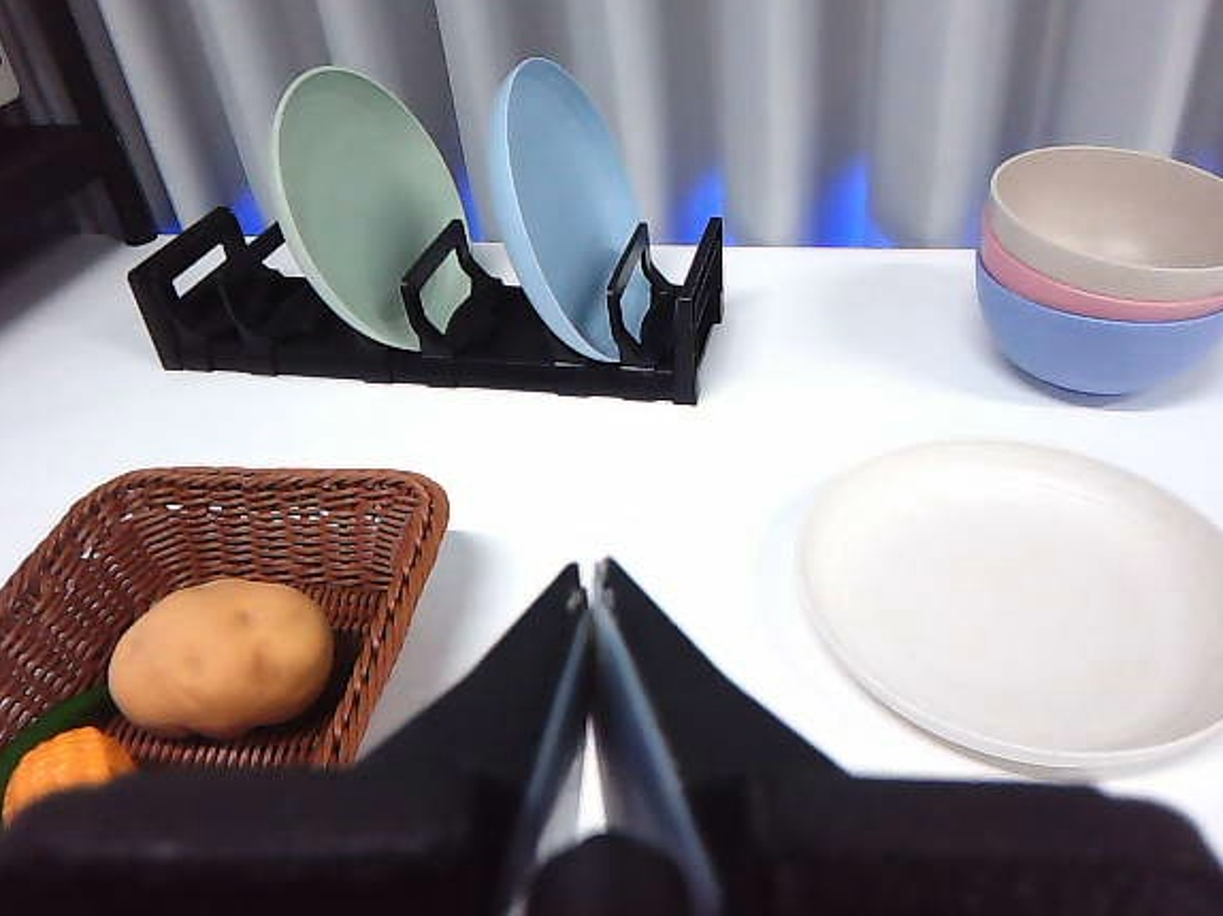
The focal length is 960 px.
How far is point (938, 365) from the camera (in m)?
0.638
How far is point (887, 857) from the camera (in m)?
0.053
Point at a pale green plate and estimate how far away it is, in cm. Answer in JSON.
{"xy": [352, 194], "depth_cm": 66.6}
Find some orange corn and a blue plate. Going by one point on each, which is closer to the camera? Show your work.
Orange corn: pixel (64, 765), depth: about 35.2 cm
Blue plate: pixel (565, 203), depth: about 65.1 cm
Depths: 35.2 < 65.1
Closer to the camera: orange corn
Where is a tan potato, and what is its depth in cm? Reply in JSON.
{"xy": [222, 655], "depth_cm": 38.9}
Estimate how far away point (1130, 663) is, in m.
0.427
